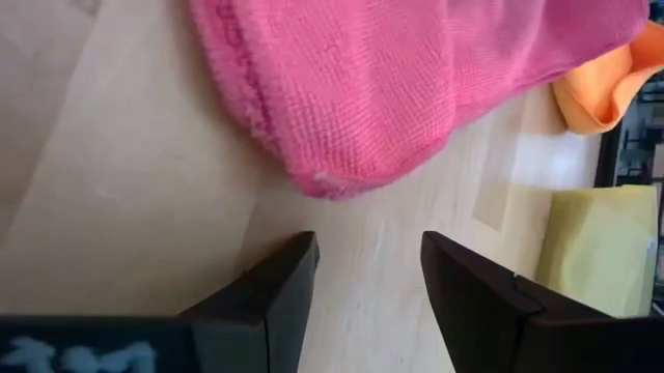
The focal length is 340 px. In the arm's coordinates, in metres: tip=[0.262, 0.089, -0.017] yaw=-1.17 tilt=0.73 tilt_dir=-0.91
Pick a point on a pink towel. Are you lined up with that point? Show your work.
Pink towel: pixel (354, 78)
Spot straight below the gripper: (347, 237)
Gap right in the image ~ -0.013 m (measured in the arm's xy plane; from this camera angle, the point appears right of the landing spot)
Gap up in the image ~ 0.050 m
Image right, in the arm's axes = (cos(yaw), sin(yaw)) = (cos(-1.17), sin(-1.17)) = (0.390, -0.921)
Image up, in the arm's axes = (-sin(yaw), cos(yaw)) = (0.921, 0.390)
Move = gap right * image right + gap up * image up = -0.013 * (0.390, -0.921) + 0.050 * (0.921, 0.390) = (0.041, 0.031) m
Goal = tip + move = (0.262, 0.089) + (0.041, 0.031) = (0.303, 0.120) m
Length of the move = sqrt(0.041**2 + 0.031**2) = 0.051 m
Lined up (within 0.02 m)? 0.051 >= 0.02, so no
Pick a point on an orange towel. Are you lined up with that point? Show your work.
Orange towel: pixel (596, 89)
Spot straight below the gripper: (347, 237)
Gap right in the image ~ 0.268 m
Gap up in the image ~ 0.068 m
Image right, in the arm's axes = (cos(yaw), sin(yaw)) = (cos(-1.17), sin(-1.17)) = (0.390, -0.921)
Image up, in the arm's axes = (-sin(yaw), cos(yaw)) = (0.921, 0.390)
Move = gap right * image right + gap up * image up = 0.268 * (0.390, -0.921) + 0.068 * (0.921, 0.390) = (0.167, -0.220) m
Goal = tip + move = (0.262, 0.089) + (0.167, -0.220) = (0.429, -0.131) m
Length of the move = sqrt(0.167**2 + (-0.220)**2) = 0.276 m
Lined up (within 0.02 m)? 0.276 >= 0.02, so no
